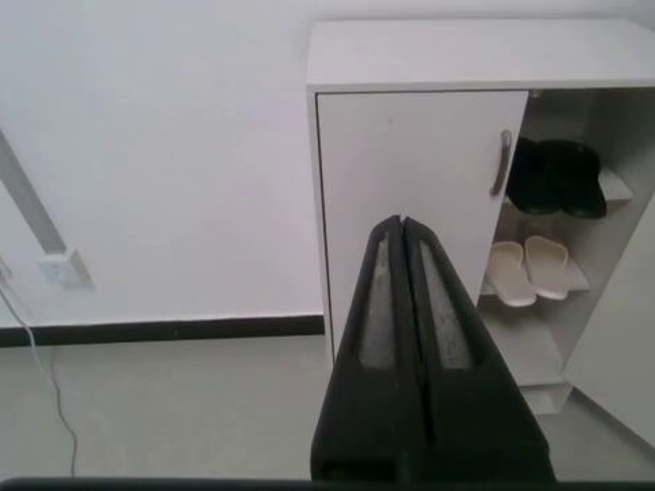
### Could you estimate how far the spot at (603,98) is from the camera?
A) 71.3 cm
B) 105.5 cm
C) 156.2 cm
A

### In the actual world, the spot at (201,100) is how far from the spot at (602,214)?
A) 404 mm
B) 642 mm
B

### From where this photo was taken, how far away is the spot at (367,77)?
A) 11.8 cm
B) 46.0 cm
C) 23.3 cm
B

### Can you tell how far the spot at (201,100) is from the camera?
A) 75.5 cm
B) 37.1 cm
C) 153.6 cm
A

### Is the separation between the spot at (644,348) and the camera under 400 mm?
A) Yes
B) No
B

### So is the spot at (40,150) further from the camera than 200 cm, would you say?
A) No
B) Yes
A

